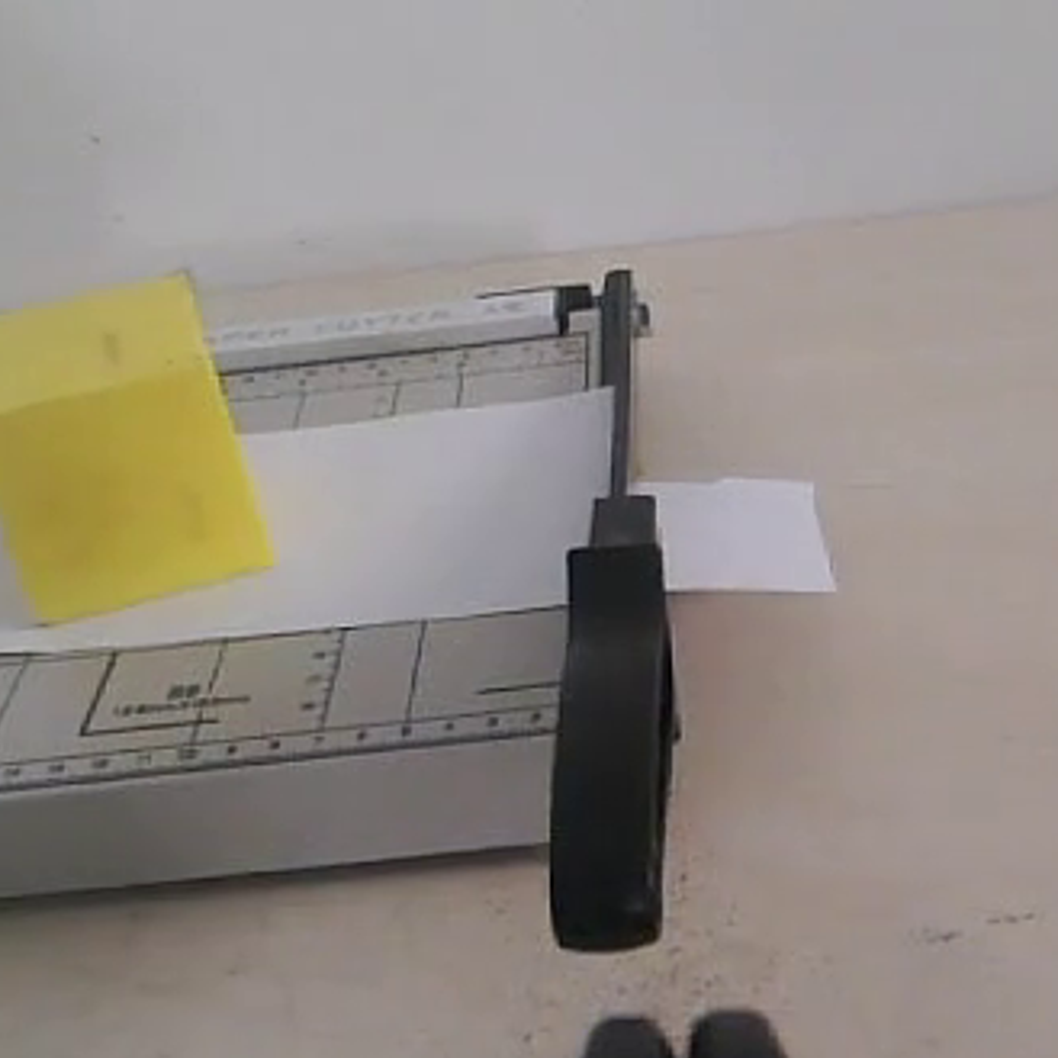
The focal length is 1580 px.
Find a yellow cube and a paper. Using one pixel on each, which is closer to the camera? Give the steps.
Yellow cube: pixel (94, 426), depth ~ 38.5 cm
Paper: pixel (416, 516), depth ~ 43.5 cm
Comparison: 38.5 < 43.5
Closer: yellow cube
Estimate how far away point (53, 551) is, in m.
0.400
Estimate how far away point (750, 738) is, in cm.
40.7
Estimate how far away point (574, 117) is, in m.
0.618
